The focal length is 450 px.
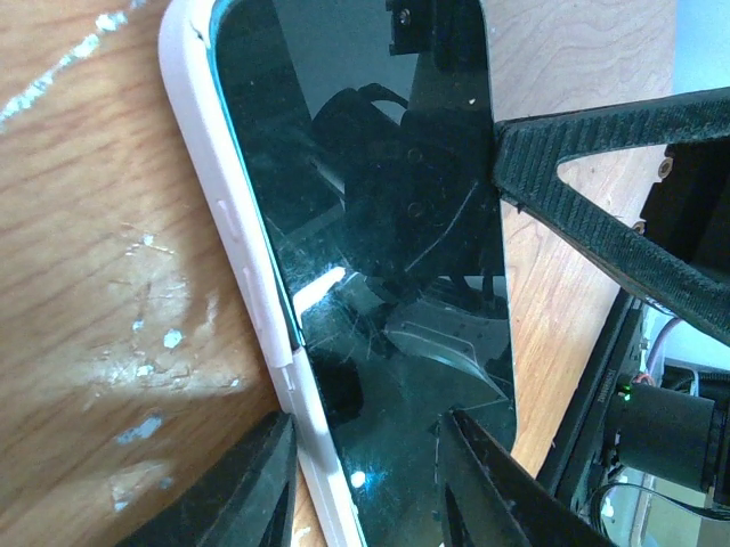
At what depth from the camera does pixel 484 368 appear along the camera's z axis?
0.124 meters

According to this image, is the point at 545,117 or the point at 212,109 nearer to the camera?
the point at 212,109

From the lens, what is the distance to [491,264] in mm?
120

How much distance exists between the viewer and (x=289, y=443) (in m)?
0.087

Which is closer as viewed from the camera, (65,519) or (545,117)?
(65,519)

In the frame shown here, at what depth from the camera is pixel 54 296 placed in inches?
2.43

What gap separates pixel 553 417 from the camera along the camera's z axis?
26.0cm

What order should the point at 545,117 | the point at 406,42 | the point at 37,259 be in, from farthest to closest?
the point at 545,117 > the point at 406,42 > the point at 37,259

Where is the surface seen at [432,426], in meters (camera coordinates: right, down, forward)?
(0.018, 0.038, 0.112)

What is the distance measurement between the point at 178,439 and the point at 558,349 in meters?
0.222

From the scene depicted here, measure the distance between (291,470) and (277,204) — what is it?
55mm

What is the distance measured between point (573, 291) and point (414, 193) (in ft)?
0.644

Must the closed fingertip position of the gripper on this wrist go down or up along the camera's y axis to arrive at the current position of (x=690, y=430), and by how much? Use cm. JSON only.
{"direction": "down", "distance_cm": 6.7}

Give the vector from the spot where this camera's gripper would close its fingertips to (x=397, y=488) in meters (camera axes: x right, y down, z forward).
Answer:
(0.007, 0.016, 0.011)

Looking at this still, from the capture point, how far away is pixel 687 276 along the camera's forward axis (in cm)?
10.5

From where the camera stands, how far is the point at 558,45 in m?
0.192

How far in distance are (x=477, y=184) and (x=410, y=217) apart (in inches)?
1.00

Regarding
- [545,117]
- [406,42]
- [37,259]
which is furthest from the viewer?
[545,117]

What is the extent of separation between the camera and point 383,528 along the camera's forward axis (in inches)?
4.16

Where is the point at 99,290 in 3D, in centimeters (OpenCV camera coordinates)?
(-3.9, 0.2, 6.6)

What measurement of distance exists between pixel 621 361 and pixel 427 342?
0.967 ft

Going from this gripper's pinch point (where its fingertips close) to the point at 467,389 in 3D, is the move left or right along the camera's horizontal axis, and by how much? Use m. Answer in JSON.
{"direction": "right", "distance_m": 0.027}

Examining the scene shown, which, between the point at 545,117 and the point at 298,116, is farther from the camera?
the point at 545,117

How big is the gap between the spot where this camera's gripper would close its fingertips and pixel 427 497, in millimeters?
35

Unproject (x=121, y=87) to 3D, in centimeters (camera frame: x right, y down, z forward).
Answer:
(-3.5, -2.8, 6.5)

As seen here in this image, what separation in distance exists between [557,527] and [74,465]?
0.222 ft

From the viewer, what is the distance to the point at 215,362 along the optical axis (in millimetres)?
83
